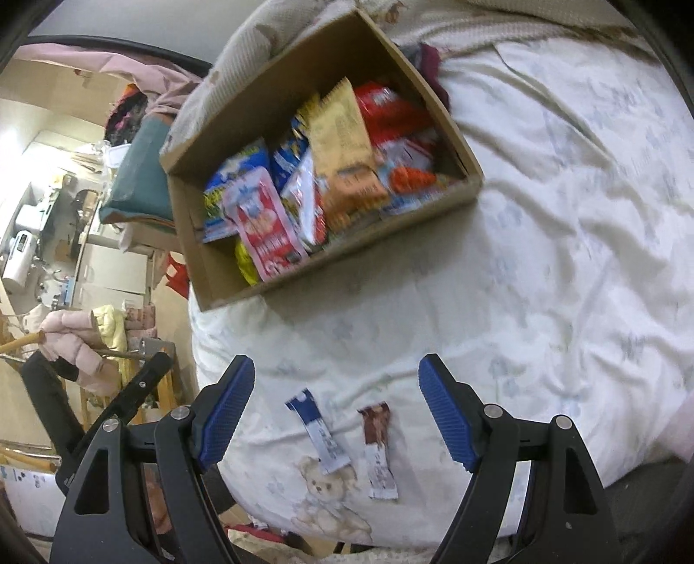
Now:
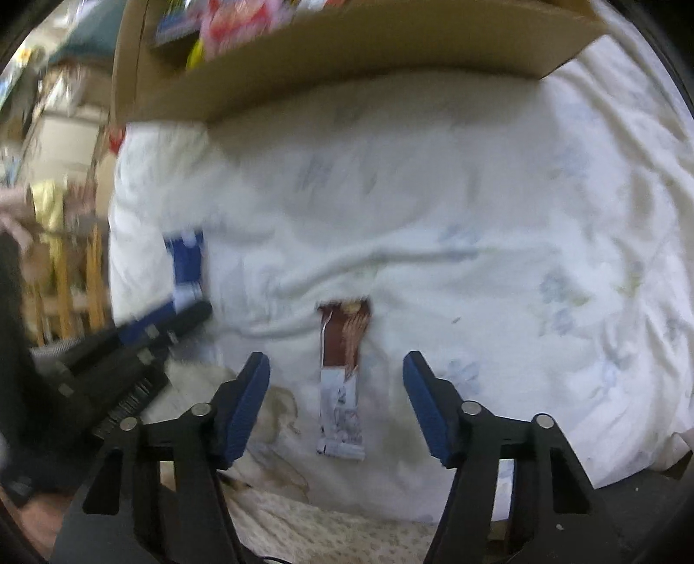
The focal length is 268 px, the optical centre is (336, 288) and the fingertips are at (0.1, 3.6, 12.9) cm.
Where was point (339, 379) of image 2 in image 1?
[375, 449]
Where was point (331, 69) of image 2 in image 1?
[336, 257]
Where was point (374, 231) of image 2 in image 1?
[383, 362]
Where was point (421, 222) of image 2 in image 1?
[408, 352]
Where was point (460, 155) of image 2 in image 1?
[424, 300]
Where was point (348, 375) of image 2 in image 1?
[379, 446]
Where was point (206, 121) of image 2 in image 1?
[262, 293]
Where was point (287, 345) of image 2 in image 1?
[345, 436]
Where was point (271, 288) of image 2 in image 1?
[331, 404]
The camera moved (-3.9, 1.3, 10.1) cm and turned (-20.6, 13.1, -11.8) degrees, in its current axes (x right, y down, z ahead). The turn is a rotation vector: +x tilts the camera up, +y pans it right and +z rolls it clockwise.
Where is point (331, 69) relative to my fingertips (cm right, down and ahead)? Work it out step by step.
Match in image 1: (336, 257)
Lens distortion: too large to triangulate
Estimated depth: about 12.4 cm
Right of the camera: about -0.3 cm
Down from the camera: about -13.5 cm
From the fingertips = (right, down, depth) - fingertips = (-0.3, -13.5, 12.4) - (0.1, 3.6, 12.9) = (-0.4, -17.1, -0.5) cm
Between the fingers? no
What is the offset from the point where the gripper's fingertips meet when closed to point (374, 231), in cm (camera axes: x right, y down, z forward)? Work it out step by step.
Match in image 1: (383, 362)
Lens distortion: small
With the camera's turn undone = (383, 362) rotated by (20.6, -13.1, 11.8) degrees = (315, 265)
Parallax in x = 315 - 374 = -59 px
Pixels from centre = 315 - 336 = -21 px
Depth = (focal length * move right - pixels from centre * move ahead) / parallax = (268 * (-3.9) - (-21) * 10.1) / (-59) = (-1045.2 - (-212.1)) / (-59) = -833.1 / (-59) = 14.1 cm
Right of the camera = (x - centre x) * depth / focal length = (374 - 336) * 14.1 / 268 = 2.0 cm
Down from the camera = (y - centre y) * depth / focal length = (231 - 288) * 14.1 / 268 = -3.0 cm
From the fingertips = (right, down, depth) - fingertips = (2.0, -3.0, 14.1) - (0.1, 3.6, 12.9) = (1.9, -6.6, 1.2) cm
Between the fingers? no
